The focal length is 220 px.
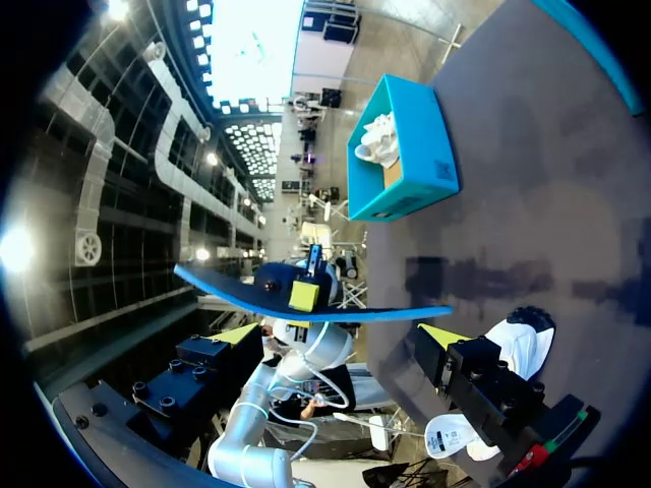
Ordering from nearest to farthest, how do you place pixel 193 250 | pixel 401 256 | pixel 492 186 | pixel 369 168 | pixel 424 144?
pixel 492 186
pixel 424 144
pixel 401 256
pixel 369 168
pixel 193 250

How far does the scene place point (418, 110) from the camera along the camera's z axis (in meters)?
0.378

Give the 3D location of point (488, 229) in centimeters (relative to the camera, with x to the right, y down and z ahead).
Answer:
(26.5, -3.7, 31.4)

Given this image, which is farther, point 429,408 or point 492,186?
point 429,408

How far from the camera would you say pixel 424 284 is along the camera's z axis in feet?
1.705

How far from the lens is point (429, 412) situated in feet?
1.366

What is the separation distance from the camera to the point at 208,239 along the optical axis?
619.5cm

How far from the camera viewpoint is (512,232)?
26.2 centimetres

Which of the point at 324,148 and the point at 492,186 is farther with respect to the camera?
the point at 324,148

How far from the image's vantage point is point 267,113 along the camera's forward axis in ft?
19.260

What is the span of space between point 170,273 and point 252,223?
11.161 ft

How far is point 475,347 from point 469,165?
403 mm

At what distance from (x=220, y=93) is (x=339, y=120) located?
13.367 feet

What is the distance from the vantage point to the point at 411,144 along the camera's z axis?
1.180 ft

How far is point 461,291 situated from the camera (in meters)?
0.385

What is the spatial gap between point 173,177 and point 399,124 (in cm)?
597.9

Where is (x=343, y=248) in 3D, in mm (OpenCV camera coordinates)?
(63, -25, 3802)

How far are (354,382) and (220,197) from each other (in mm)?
7306

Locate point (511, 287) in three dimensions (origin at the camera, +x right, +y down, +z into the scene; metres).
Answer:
(0.277, 0.060, 0.262)

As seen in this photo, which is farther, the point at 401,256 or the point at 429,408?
the point at 401,256

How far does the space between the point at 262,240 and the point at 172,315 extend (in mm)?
3898

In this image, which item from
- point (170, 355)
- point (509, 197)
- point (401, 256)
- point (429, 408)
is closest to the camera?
point (509, 197)

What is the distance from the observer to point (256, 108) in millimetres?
5580
